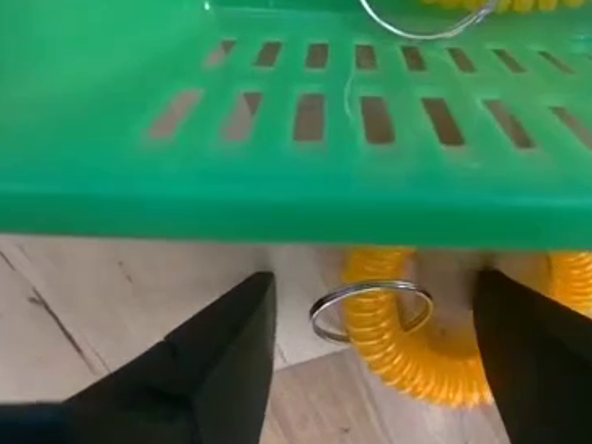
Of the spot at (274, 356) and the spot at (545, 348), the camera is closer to the spot at (545, 348).
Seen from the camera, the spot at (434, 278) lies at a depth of 10.2 cm.
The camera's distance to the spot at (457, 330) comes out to 10.4 cm.
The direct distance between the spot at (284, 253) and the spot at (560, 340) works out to 4.8 cm.
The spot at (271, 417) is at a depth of 11.4 cm.
